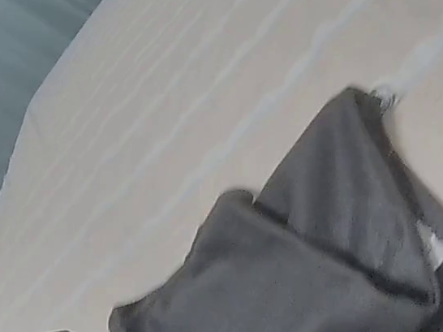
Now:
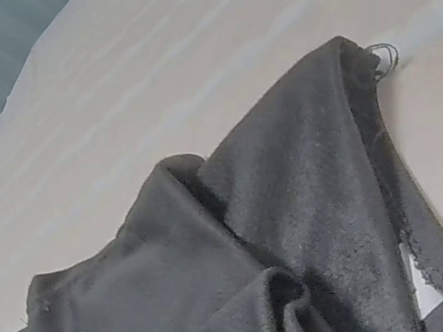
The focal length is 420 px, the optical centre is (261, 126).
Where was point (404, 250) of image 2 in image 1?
[420, 224]
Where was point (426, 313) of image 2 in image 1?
[438, 265]
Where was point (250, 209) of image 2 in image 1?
[307, 214]
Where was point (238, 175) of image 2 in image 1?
[295, 191]
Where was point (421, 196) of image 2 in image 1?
[426, 188]
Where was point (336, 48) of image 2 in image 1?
[350, 94]
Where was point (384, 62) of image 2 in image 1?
[385, 100]
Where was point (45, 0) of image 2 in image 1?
[32, 61]
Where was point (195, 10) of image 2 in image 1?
[209, 66]
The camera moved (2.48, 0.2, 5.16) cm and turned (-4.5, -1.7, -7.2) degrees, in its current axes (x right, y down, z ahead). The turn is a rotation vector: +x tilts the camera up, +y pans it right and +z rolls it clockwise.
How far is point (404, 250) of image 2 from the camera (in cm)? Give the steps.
Match in image 1: (420, 224)
Lens distortion: too large to triangulate
Depth by eye ≈ 10.4 cm
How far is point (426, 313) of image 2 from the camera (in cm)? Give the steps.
Match in image 1: (438, 265)
Lens distortion: too large to triangulate
Depth by eye ≈ 9.2 cm
